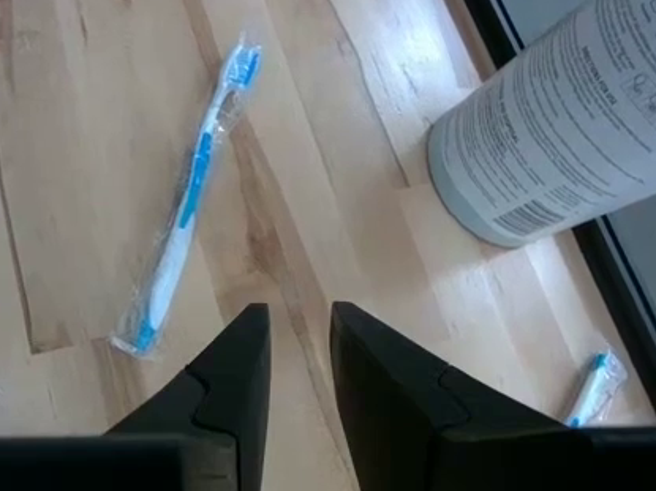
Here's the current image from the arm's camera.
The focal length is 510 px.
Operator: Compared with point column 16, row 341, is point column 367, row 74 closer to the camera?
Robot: No.
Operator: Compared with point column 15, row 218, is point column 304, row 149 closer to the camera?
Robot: No.
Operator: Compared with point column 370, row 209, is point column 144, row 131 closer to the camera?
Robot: Yes.
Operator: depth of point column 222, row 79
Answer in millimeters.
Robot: Approximately 288 millimeters.
